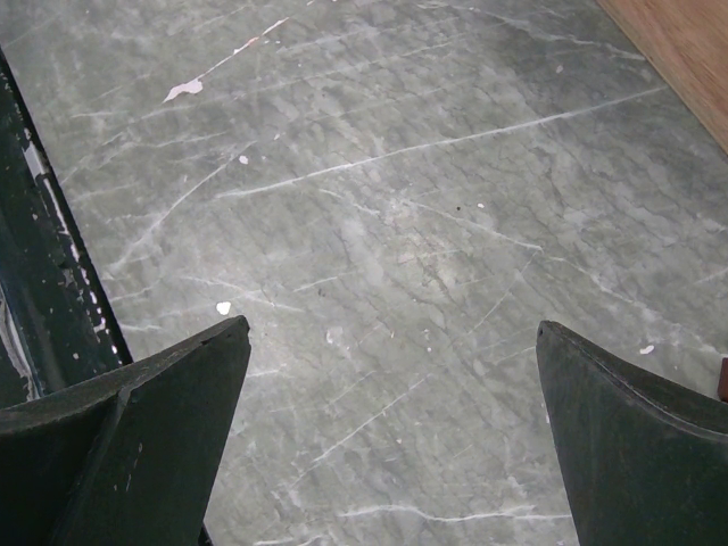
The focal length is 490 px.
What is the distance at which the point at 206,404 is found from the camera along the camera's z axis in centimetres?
12.3

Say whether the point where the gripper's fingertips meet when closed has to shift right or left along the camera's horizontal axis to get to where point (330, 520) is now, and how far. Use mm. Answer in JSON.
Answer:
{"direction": "left", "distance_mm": 27}

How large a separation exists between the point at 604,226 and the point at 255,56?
281mm

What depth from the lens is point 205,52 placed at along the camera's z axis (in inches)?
15.45

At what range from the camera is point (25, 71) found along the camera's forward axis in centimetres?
43.6

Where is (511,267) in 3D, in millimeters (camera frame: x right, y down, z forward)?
(91, -3, 296)

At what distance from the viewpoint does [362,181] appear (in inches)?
13.15

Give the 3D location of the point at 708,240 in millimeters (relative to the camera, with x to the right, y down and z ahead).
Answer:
(201, -19, 270)

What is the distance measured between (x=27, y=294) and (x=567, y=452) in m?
0.396

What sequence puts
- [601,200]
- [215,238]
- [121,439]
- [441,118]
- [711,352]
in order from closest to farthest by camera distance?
[121,439] < [711,352] < [601,200] < [441,118] < [215,238]

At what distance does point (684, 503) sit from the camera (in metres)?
0.065

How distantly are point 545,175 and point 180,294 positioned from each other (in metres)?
0.256

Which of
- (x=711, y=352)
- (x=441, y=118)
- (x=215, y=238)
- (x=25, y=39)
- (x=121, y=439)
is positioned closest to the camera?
(x=121, y=439)

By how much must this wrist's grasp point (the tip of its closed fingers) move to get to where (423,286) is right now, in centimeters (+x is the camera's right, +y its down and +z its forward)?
(3.0, -1.0, 15.8)

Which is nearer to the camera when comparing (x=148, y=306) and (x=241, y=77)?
(x=148, y=306)

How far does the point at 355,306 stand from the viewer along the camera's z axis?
316 mm

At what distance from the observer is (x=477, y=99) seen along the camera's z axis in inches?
12.82

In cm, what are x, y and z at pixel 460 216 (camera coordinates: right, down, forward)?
(6.2, -3.6, 31.1)

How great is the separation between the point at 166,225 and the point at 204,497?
277 mm

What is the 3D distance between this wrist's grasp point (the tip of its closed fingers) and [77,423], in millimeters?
87

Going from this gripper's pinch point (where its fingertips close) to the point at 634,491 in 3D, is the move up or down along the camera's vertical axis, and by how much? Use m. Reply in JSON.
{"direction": "down", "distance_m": 0.020}

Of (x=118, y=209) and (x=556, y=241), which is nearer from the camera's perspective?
(x=556, y=241)

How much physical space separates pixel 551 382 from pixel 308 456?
0.208 metres

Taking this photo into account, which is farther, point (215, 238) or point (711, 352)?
point (215, 238)

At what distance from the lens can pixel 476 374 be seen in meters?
0.288

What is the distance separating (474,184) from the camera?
31.3cm
